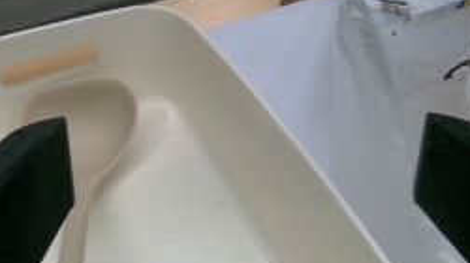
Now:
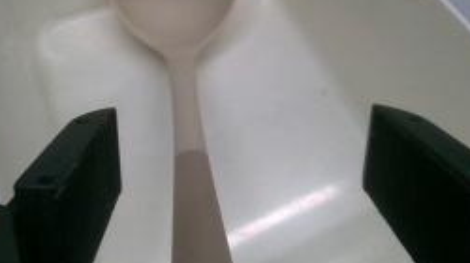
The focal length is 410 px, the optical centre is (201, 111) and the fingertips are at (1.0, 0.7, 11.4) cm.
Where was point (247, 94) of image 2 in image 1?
[150, 213]
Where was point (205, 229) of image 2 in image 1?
out of view
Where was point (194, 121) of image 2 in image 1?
out of view
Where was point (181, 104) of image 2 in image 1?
[69, 243]
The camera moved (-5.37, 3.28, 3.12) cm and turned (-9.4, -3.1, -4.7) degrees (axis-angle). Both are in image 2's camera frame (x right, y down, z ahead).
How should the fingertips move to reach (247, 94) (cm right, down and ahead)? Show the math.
Match in image 1: (150, 213)
Lens distortion: small
With the camera's turn undone = (150, 213) rotated by (9.4, 3.1, 4.7) degrees = (168, 140)
Shift in x = 168 − 247 = -79 px
Pixels from centre = 168 − 201 = -33 px
Depth = (focal length × move right − pixels from centre × move ahead) ÷ shift = (410 × (-5.37) − (-33) × 3.12) ÷ (-79) = (-2201.7 − (-102.96)) ÷ (-79) = -2098.74 ÷ (-79) = 26.6 cm
Right of the camera = (x − centre x) × depth ÷ focal length = (247 − 201) × 26.6 ÷ 410 = 3.0 cm
Down from the camera = (y − centre y) × depth ÷ focal length = (94 − 111) × 26.6 ÷ 410 = -1.1 cm
Offset = (right, down, depth) − fingertips = (3.0, -1.1, 26.6) − (1.0, 0.7, 11.4) = (2.0, -1.8, 15.2) cm
Between the fingers? no
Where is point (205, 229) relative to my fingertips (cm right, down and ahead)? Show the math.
Match in image 1: out of view, so can't triangulate
Depth ≈ 12.3 cm
Right of the camera = (x − centre x) × depth ÷ focal length = (205 − 201) × 12.3 ÷ 410 = 0.1 cm
Down from the camera = (y − centre y) × depth ÷ focal length = (229 − 111) × 12.3 ÷ 410 = 3.5 cm
Offset = (right, down, depth) − fingertips = (0.1, 3.5, 12.3) − (1.0, 0.7, 11.4) = (-0.9, 2.8, 0.9) cm
Between the fingers? no
